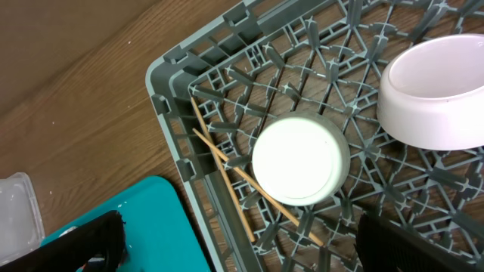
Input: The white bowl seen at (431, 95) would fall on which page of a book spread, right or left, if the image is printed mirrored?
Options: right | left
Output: left
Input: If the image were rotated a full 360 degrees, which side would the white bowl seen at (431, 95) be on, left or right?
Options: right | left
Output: right
